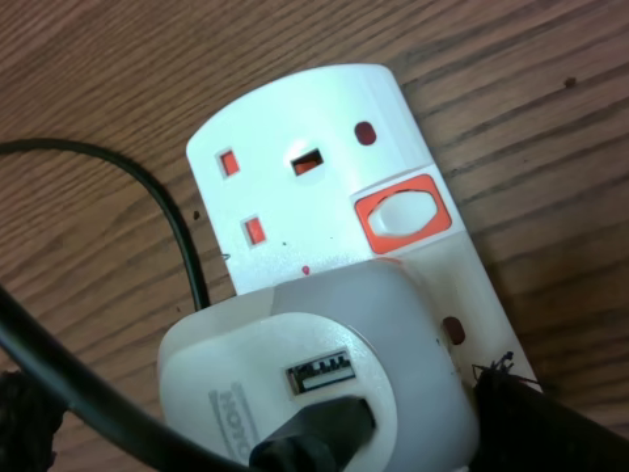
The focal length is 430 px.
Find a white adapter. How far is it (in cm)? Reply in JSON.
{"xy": [312, 367], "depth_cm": 8.1}
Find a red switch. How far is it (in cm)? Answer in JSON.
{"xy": [400, 218], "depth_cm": 10.9}
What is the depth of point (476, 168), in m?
0.124
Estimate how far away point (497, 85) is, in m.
0.123
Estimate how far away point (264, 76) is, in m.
0.152
